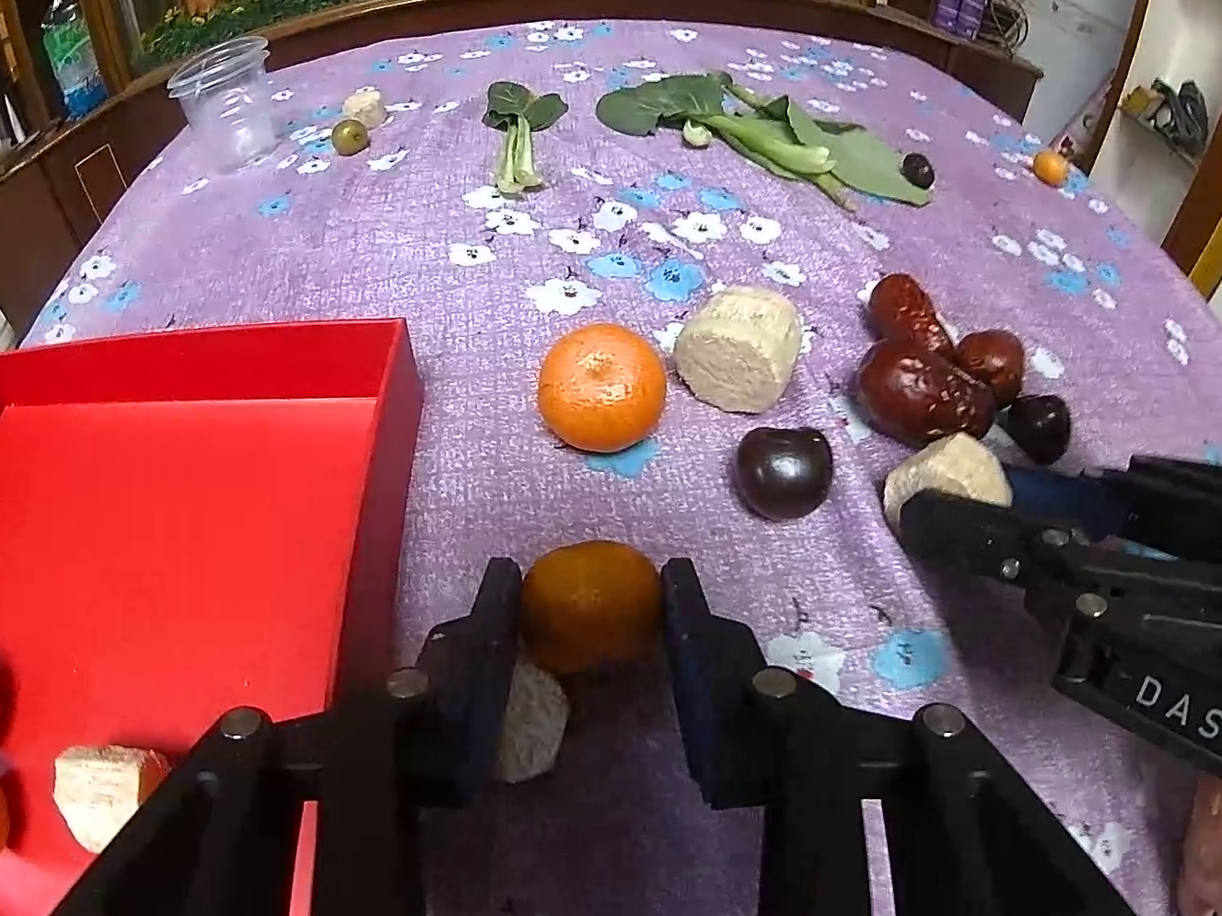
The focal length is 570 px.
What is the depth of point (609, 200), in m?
0.25
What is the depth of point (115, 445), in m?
0.16
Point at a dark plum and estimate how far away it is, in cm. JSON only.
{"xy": [783, 472], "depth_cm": 14.1}
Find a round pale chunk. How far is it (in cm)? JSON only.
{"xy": [739, 348], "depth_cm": 15.8}
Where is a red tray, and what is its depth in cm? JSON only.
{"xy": [396, 396], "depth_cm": 14.7}
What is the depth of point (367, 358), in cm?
16.2
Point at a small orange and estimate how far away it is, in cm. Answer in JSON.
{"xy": [591, 606], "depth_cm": 11.0}
